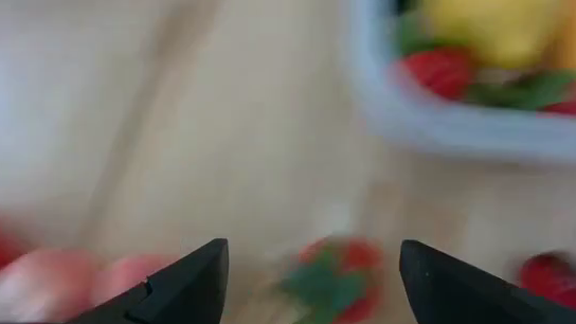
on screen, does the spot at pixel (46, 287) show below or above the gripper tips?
below
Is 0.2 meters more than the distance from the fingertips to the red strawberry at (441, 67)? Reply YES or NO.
YES
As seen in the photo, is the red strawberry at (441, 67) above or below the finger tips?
above
